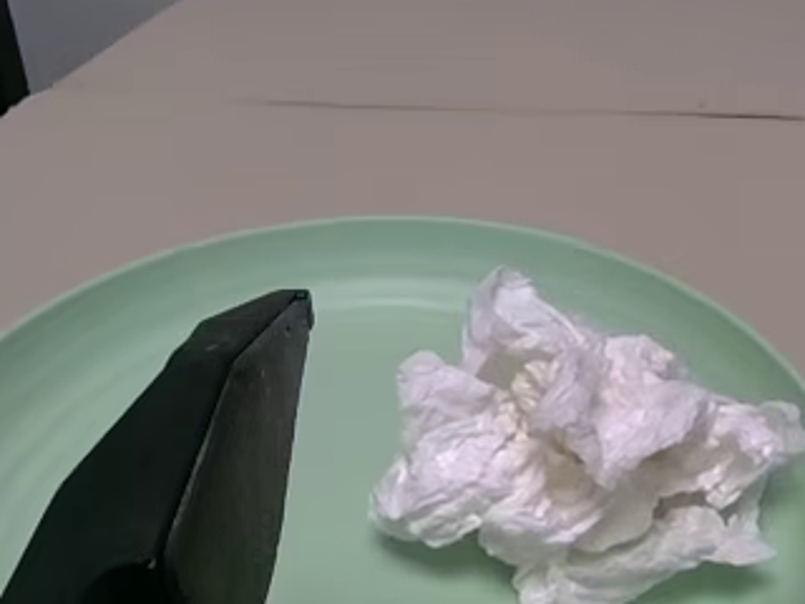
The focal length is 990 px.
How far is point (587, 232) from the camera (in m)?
0.340
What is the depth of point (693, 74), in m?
0.477
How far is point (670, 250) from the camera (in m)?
0.326
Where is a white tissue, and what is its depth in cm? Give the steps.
Pixel: (599, 471)
Edge pixels: (398, 386), (758, 560)
Size in pixels = sqrt((758 - 398)^2 + (560 - 386)^2) = 400 px
Actual size: about 7.5 cm
Distance = focal length * actual size / size in pixels = 990 * 7.5 / 400 = 18.6 cm
